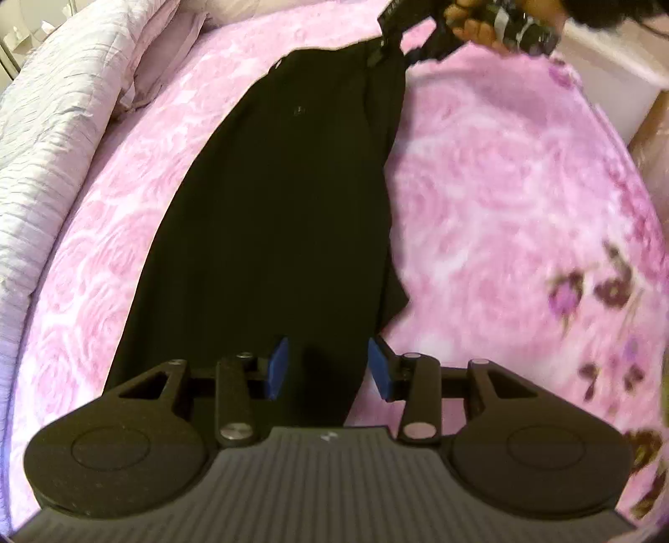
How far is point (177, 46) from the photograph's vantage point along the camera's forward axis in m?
0.62

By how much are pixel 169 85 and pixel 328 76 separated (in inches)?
19.77

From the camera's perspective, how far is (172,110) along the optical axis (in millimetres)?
503

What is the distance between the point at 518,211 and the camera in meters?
0.25

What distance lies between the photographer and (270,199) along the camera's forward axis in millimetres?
283

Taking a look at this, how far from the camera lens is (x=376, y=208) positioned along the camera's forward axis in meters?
0.26

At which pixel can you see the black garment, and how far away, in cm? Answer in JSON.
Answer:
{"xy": [284, 201], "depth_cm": 28.0}

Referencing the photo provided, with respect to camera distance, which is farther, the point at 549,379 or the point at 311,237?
the point at 311,237

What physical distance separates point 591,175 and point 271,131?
36.8 cm

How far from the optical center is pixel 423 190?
0.28 metres

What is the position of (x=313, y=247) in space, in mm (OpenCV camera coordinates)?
(-17, -22, 255)

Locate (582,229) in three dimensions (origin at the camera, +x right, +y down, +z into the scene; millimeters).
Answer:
(236, -42, 221)

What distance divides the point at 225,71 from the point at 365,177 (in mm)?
498

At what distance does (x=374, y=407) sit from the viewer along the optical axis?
0.20 m

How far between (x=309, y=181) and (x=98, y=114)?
1.793 ft

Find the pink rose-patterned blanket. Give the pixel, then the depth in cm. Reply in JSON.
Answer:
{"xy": [502, 201], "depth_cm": 25.7}

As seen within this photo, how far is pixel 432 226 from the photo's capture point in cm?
26.1

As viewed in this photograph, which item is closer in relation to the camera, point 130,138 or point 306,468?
point 306,468

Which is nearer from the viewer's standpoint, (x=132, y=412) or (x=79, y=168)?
(x=132, y=412)
